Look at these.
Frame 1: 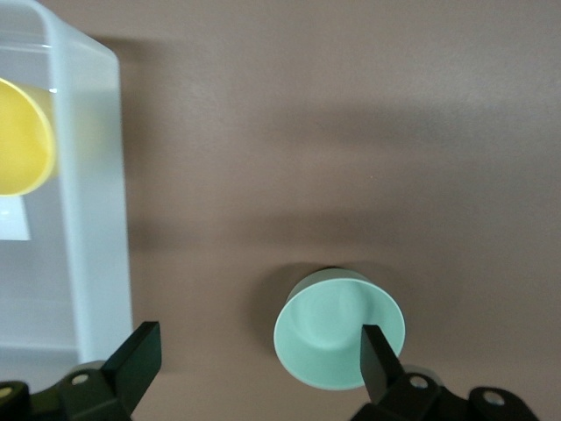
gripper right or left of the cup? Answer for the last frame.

Right

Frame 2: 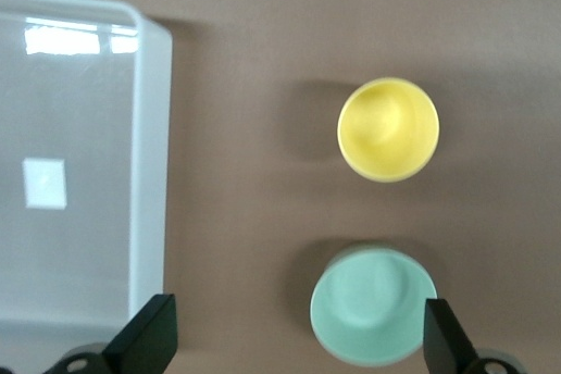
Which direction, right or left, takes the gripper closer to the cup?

Right

